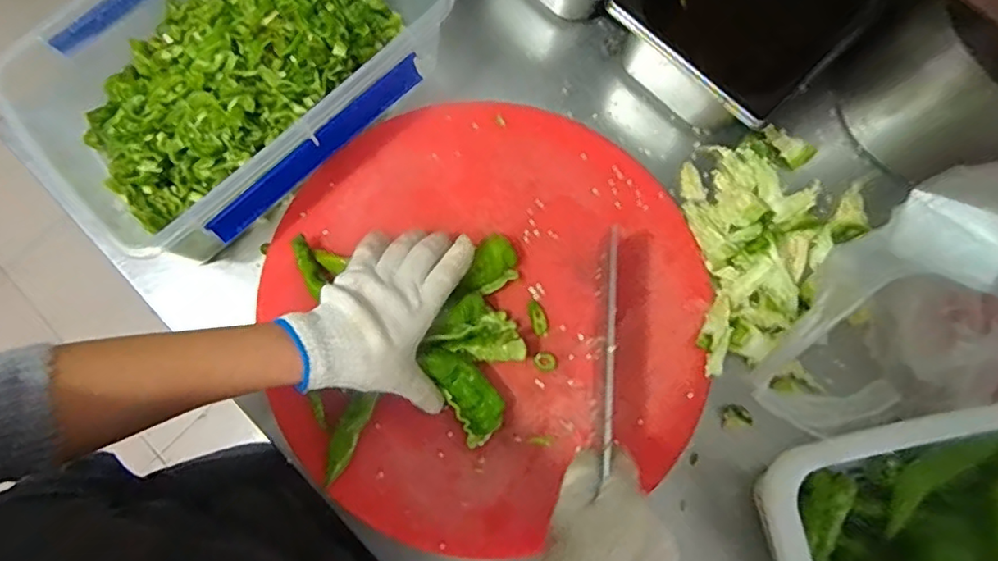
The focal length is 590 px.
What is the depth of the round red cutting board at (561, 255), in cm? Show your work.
Endpoints: (255, 304), (709, 304)
Actual span ~ 41.6 cm
Apparent span = 709 - 255 = 454 px
Depth = focal length * actual span / apparent span = 590 * 41.6 / 454 = 54.1 cm
